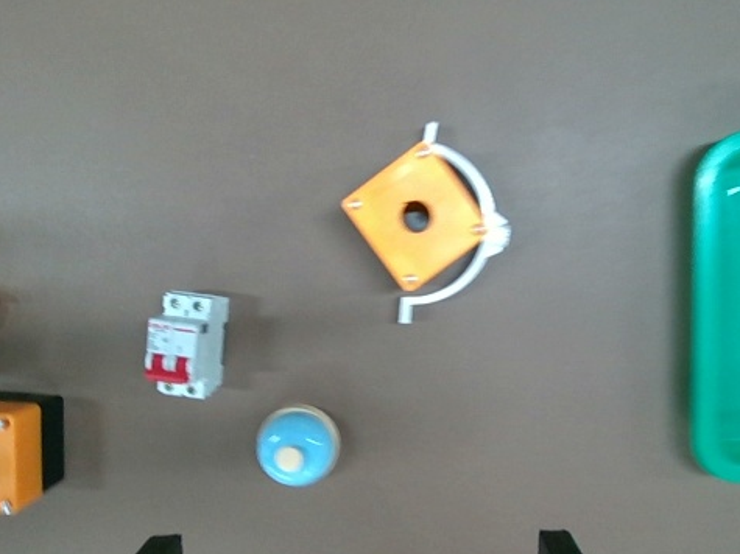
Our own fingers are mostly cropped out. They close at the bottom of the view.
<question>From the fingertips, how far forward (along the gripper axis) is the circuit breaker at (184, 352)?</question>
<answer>Around 267 mm forward.</answer>
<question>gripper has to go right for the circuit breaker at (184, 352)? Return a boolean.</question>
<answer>False</answer>
